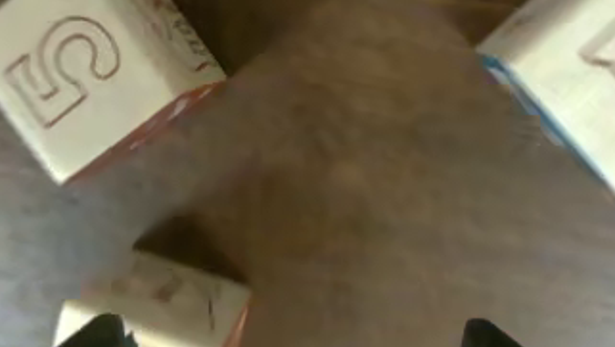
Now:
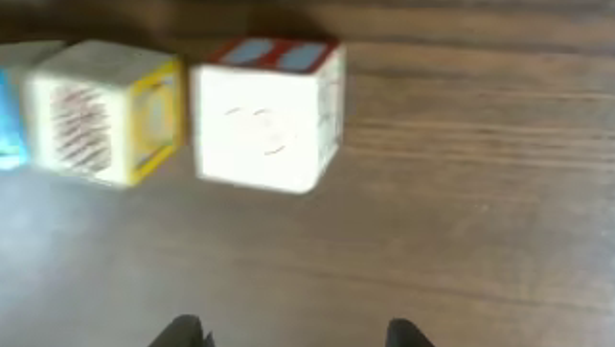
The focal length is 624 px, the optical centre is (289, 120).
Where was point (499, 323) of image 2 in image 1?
out of view
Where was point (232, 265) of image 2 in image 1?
out of view
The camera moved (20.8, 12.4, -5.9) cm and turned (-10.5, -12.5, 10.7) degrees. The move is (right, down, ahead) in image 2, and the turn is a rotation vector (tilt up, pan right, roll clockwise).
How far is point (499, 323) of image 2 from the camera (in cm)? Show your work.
In image 1: out of view, so can't triangulate
Depth ~ 18.7 cm
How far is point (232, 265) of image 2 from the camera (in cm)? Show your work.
In image 1: out of view, so can't triangulate
Depth ~ 21.1 cm
